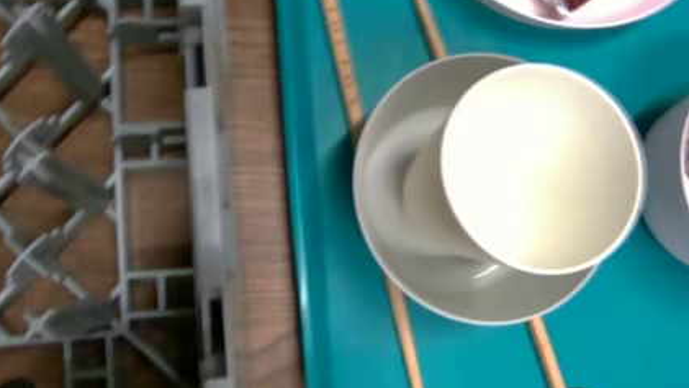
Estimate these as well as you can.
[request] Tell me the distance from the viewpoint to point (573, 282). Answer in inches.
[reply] 10in
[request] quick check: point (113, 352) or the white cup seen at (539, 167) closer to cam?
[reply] the white cup seen at (539, 167)
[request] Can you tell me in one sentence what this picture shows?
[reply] A pale cup sits in a bowl on a tray, with a plastic rack beside it on a wooden surface.
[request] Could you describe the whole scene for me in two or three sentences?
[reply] Seen from above, a teal tray holds a bowl with a pale cup resting inside it, and two thin wooden sticks run beneath the bowl. Parts of other dishes show at the top and right edges. On the left, a grey plastic rack stands on a brown wood-grain surface.
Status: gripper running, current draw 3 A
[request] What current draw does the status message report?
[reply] 3 A
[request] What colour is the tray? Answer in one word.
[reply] Teal
